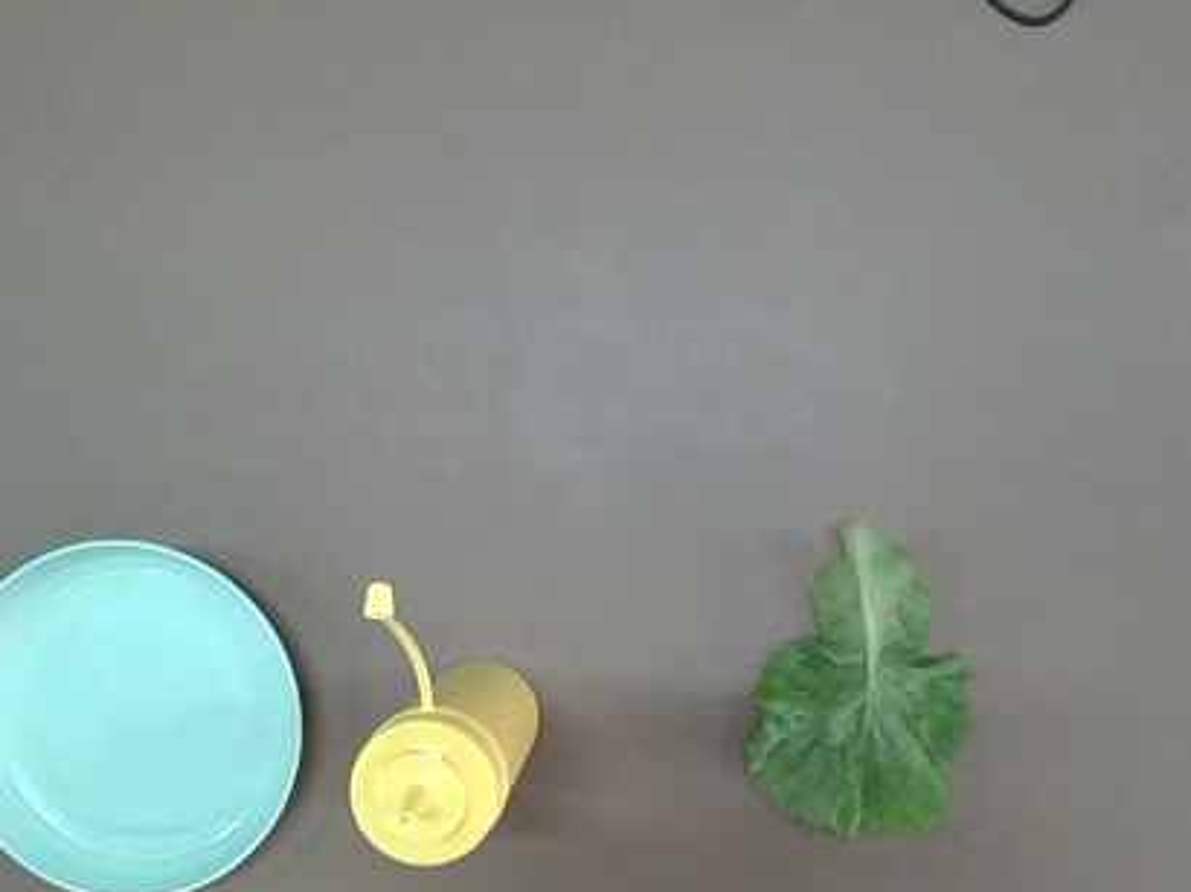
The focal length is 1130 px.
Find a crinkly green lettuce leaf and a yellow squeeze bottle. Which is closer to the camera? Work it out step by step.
Crinkly green lettuce leaf: at (852, 742), depth ≈ 60.1 cm
Yellow squeeze bottle: at (434, 777), depth ≈ 44.8 cm
Comparison: 44.8 < 60.1
Answer: yellow squeeze bottle
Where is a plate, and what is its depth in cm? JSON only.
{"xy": [123, 692], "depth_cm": 62.2}
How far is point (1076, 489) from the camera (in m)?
0.601
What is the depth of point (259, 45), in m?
0.601
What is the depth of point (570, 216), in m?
0.601
